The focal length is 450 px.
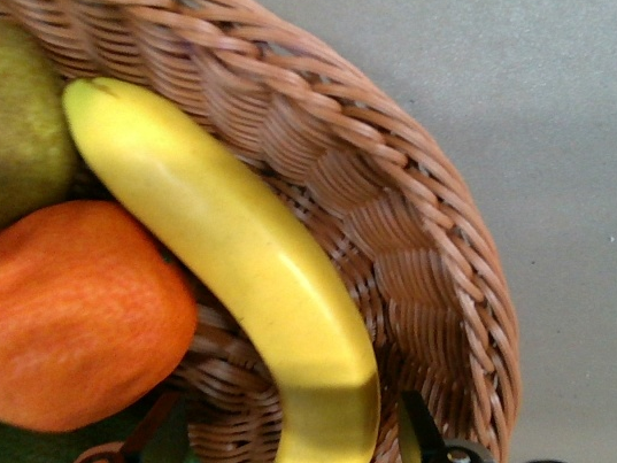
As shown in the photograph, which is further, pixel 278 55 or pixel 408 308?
pixel 408 308

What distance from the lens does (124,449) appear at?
116 millimetres

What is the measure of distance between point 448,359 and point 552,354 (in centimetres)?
8.1

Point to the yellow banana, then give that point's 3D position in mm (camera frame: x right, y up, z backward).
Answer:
(262, 276), at (-14, -14, -136)

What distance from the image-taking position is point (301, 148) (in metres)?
0.149

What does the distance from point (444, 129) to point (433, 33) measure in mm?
36

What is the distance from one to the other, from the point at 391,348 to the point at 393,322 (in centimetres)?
1.3

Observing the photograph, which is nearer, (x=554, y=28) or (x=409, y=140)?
(x=409, y=140)

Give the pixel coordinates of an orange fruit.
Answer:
(61, 313)

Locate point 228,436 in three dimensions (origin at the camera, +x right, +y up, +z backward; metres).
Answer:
(-0.037, -0.094, -0.202)

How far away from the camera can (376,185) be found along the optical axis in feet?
0.488

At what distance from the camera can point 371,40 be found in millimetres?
172

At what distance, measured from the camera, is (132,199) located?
137 millimetres

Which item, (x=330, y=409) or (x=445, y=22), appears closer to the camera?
(x=330, y=409)

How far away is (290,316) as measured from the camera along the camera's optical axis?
13.9 centimetres

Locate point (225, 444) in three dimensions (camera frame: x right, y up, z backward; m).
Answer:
(-0.038, -0.098, -0.203)

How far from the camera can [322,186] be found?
16.5cm

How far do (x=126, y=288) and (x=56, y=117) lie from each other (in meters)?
0.058

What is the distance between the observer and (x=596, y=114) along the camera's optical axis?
0.580 ft
